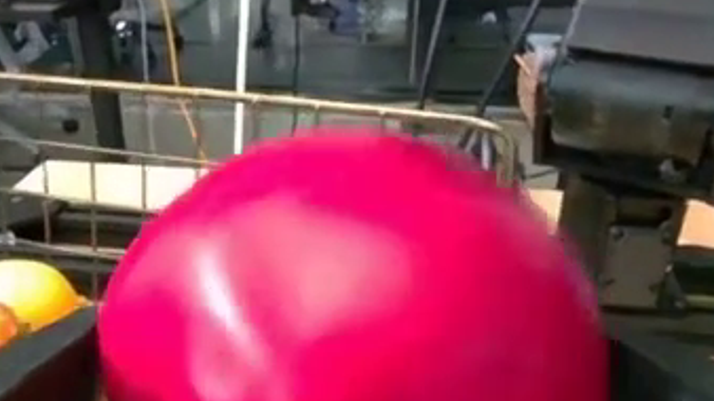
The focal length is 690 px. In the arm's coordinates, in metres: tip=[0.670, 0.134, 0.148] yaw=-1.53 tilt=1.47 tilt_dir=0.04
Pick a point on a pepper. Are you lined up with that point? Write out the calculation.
Pepper: at (351, 351)
Where the gripper would land if lowered straight down: (345, 339)
Error right in the picture ≈ -0.002 m
Error up in the picture ≈ -0.028 m
Picture right, in the arm's axes = (cos(yaw), sin(yaw)) = (cos(-1.53), sin(-1.53)) = (0.041, -0.999)
Picture up, in the arm's axes = (-sin(yaw), cos(yaw)) = (0.999, 0.041)
Move = error right × picture right + error up × picture up = -0.002 × (0.041, -0.999) + (-0.028) × (0.999, 0.041) = (-0.028, 0.001) m
Target = tip + move = (0.670, 0.134) + (-0.028, 0.001) = (0.642, 0.135) m
Length of the move = √((-0.028)² + 0.001²) = 0.028 m
Lined up (within 0.02 m)? 0.028 ≥ 0.02, so no
